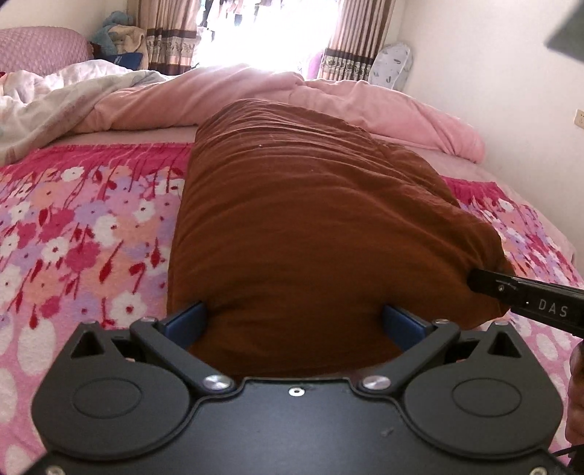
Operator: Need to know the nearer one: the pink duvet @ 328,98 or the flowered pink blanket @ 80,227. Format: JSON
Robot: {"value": "flowered pink blanket"}
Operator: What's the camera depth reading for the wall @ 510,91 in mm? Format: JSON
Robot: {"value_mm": 1058}
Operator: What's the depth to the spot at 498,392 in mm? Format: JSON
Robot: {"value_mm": 46}
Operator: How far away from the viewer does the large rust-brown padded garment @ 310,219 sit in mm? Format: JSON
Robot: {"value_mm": 154}
